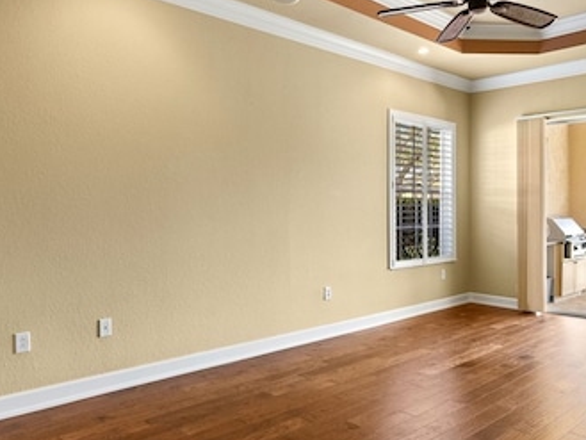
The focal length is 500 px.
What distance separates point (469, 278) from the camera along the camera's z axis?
668 centimetres

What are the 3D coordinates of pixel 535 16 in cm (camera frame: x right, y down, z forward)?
(176, -147, 350)

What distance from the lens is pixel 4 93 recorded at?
3.23m

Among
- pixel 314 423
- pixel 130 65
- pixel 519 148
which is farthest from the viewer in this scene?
pixel 519 148

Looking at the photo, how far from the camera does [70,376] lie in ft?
11.4

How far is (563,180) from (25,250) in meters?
6.45

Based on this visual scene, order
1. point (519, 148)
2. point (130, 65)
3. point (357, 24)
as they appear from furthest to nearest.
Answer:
point (519, 148), point (357, 24), point (130, 65)

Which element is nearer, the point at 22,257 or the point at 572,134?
the point at 22,257

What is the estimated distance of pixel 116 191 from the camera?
12.0 ft

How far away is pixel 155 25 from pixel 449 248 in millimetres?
4352

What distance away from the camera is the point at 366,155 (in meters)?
5.34

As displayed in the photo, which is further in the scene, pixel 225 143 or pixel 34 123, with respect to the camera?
pixel 225 143

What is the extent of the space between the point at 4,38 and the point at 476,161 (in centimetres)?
541

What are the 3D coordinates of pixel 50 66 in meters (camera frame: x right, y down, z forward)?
(-1.55, -0.99, 3.39)

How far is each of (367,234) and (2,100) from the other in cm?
346

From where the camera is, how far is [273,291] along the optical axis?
455 cm

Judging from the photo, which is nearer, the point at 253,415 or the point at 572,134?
the point at 253,415

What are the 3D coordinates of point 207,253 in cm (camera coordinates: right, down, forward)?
(-67, 27, 413)

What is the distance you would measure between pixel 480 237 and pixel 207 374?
420 centimetres

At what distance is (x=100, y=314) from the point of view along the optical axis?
11.8 feet

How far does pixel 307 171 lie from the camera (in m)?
4.80

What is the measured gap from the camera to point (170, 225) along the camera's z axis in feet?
12.9

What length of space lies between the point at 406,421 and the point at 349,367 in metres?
1.06
